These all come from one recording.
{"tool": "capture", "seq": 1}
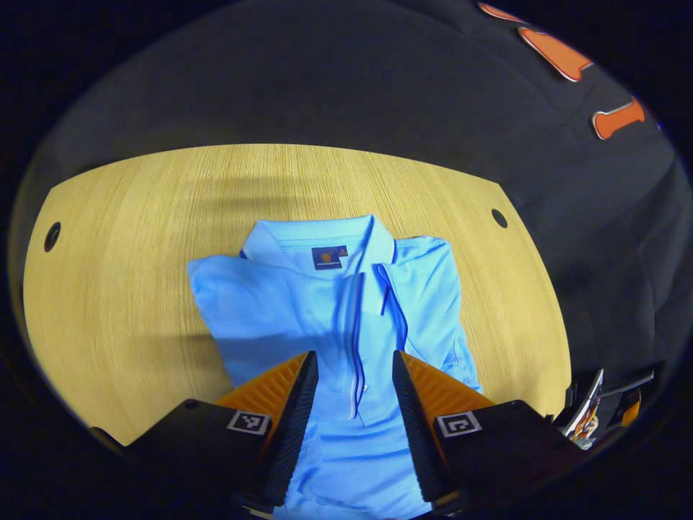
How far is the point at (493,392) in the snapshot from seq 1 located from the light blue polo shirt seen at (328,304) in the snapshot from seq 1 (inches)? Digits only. 10.9
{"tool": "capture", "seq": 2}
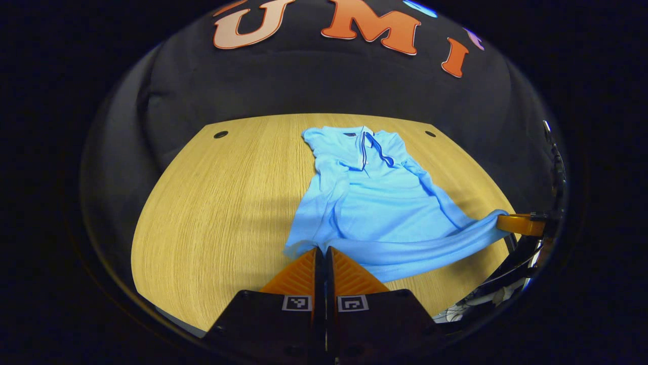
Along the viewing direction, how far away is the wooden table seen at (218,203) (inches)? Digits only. 10.4
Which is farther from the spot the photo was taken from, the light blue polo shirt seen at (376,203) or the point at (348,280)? light blue polo shirt seen at (376,203)
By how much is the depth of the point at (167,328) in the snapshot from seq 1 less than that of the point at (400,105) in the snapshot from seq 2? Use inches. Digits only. 16.3
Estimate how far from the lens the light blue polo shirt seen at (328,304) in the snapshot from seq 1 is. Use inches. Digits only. 8.6
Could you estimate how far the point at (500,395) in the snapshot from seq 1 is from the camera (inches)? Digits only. 8.9
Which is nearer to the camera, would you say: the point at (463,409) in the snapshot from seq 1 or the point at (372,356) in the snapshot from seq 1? point at (463,409) in the snapshot from seq 1
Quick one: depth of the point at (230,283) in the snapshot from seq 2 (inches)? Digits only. 6.3
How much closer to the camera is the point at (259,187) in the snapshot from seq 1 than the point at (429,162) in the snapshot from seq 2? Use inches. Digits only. 5.5
